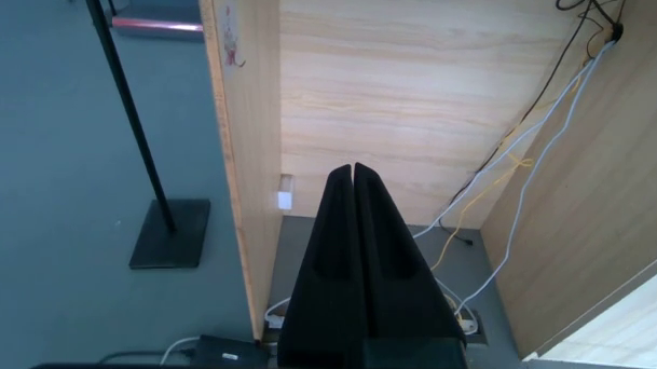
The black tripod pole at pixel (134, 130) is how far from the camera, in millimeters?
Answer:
875 millimeters
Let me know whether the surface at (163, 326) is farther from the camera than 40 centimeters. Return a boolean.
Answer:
true
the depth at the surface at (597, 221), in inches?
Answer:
32.0 inches
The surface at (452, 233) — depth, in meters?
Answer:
1.303 meters
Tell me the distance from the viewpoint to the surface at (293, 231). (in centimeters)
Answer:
125.0 centimeters
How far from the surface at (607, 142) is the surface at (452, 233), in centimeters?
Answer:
59.4 centimeters
